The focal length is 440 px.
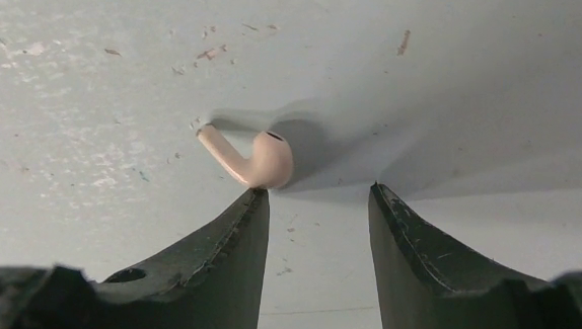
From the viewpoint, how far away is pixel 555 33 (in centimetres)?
10.5

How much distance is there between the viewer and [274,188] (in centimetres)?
15.5

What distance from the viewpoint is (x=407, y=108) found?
0.126 meters

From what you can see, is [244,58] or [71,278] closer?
[71,278]

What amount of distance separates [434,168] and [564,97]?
0.140ft

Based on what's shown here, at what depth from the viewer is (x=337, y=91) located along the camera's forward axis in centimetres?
12.6

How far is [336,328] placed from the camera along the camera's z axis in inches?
8.18

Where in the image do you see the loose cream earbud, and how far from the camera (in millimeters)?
(249,161), 147 millimeters

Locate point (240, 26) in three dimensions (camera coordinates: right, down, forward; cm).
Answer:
(-1.4, -3.8, 11.8)

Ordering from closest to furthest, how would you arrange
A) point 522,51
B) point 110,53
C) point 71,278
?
point 71,278 < point 522,51 < point 110,53

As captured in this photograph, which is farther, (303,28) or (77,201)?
(77,201)

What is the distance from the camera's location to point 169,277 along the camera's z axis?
0.239 feet

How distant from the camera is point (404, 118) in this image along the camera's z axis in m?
0.129

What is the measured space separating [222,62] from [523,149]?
9.4cm

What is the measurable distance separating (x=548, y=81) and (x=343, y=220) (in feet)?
0.268

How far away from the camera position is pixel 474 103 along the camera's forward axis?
0.399ft

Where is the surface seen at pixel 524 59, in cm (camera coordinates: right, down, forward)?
(6.2, -2.8, 11.1)

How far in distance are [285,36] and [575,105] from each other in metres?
0.084
